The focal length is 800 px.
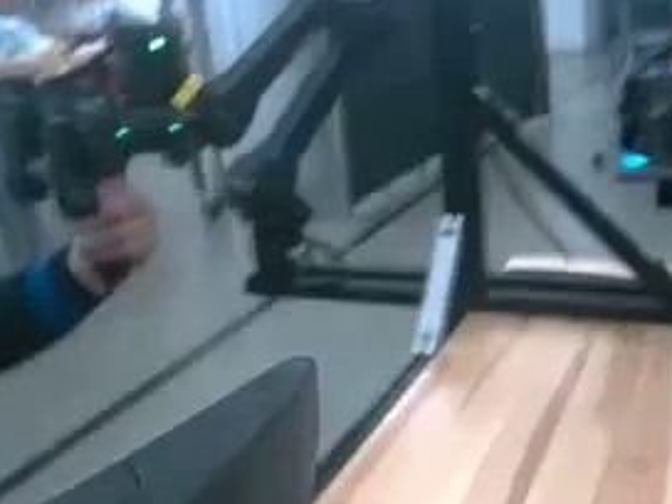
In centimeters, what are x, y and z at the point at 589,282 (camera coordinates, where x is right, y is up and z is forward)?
(27.8, -3.4, 84.7)

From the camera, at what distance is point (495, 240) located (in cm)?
95.0

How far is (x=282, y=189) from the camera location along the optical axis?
926 millimetres

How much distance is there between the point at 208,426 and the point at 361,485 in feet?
1.725

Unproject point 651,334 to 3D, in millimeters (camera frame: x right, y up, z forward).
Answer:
(309, -81, 751)

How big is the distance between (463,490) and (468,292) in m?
0.319

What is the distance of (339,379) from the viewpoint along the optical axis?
0.770 meters

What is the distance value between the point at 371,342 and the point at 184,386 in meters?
1.928

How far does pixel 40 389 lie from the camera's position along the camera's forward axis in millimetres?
2797

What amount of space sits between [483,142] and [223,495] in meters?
0.758

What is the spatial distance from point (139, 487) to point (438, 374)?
0.678 metres

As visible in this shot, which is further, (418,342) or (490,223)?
(490,223)

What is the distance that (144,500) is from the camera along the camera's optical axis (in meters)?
0.069

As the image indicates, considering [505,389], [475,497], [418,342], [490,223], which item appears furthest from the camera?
[490,223]

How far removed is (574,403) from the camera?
64.7 centimetres

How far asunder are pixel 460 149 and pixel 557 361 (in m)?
0.237

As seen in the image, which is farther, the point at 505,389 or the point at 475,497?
the point at 505,389

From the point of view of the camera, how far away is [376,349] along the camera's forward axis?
2.669 feet

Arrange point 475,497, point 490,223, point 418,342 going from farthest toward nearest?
point 490,223 → point 418,342 → point 475,497

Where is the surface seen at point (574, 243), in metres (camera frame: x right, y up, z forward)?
(0.290, 0.010, 0.941)

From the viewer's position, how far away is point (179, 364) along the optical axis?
283.0 centimetres

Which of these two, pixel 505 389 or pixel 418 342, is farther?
pixel 418 342

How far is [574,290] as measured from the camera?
0.836 meters
